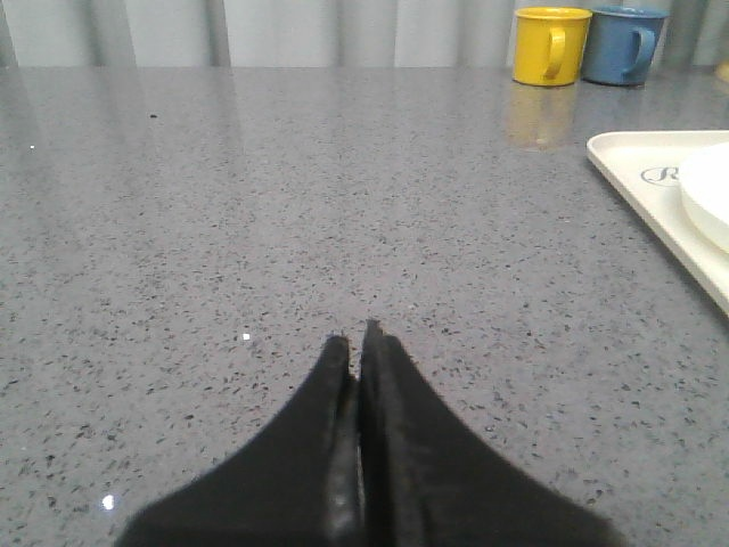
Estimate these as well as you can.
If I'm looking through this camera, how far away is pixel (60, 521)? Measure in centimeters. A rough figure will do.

16 cm.

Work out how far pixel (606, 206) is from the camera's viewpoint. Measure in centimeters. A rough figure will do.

About 33 cm.

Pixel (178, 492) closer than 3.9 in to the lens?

yes

